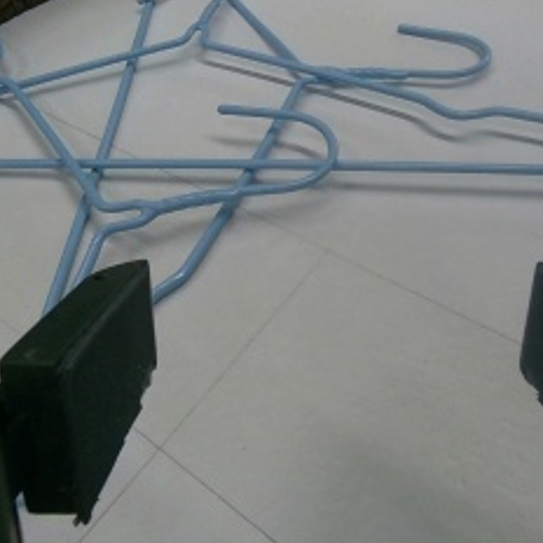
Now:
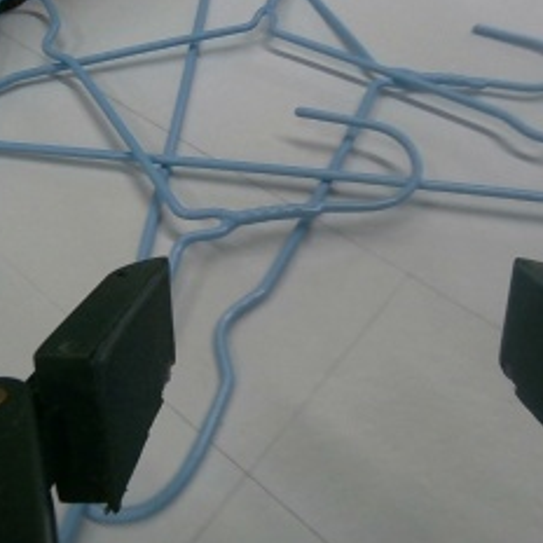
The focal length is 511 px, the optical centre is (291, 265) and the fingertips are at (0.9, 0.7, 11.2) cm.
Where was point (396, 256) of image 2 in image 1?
[317, 234]
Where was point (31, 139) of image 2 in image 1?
out of view
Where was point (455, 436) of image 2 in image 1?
[371, 398]
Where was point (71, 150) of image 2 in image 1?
[5, 162]
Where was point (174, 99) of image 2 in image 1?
[109, 111]
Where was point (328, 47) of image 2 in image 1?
[256, 53]
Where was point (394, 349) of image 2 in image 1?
[311, 320]
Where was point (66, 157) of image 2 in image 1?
[0, 170]
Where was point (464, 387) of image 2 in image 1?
[381, 351]
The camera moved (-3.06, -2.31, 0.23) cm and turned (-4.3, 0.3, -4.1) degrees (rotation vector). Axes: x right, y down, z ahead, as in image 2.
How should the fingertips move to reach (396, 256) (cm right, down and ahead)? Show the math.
In image 1: (317, 234)
Lens distortion: small
With the camera's turn undone = (317, 234) rotated by (4.3, -0.3, 4.1) degrees = (318, 197)
Parallax in x = 318 - 396 = -78 px
Pixels from centre = 318 - 291 = 27 px
Depth = (focal length * move right - pixels from centre * move ahead) / parallax = (511 * (-3.06) - 27 * 0.23) / (-78) = (-1563.66 - 6.21) / (-78) = -1569.87 / (-78) = 20.1 cm
Right of the camera = (x - centre x) * depth / focal length = (396 - 291) * 20.1 / 511 = 4.1 cm
Down from the camera = (y - centre y) * depth / focal length = (256 - 265) * 20.1 / 511 = -0.4 cm
From the fingertips = (right, down, depth) - fingertips = (4.1, -0.4, 20.1) - (0.9, 0.7, 11.2) = (3.2, -1.1, 8.9) cm
Is that point where the fingertips would close? no
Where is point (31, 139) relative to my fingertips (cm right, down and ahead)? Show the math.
In image 1: out of view, so can't triangulate
Depth by eye ~ 24.1 cm
Right of the camera = (x - centre x) * depth / focal length = (31 - 291) * 24.1 / 511 = -12.3 cm
Down from the camera = (y - centre y) * depth / focal length = (139 - 265) * 24.1 / 511 = -5.9 cm
From the fingertips = (right, down, depth) - fingertips = (-12.3, -5.9, 24.1) - (0.9, 0.7, 11.2) = (-13.2, -6.6, 12.9) cm
Is that point where the fingertips would close? no
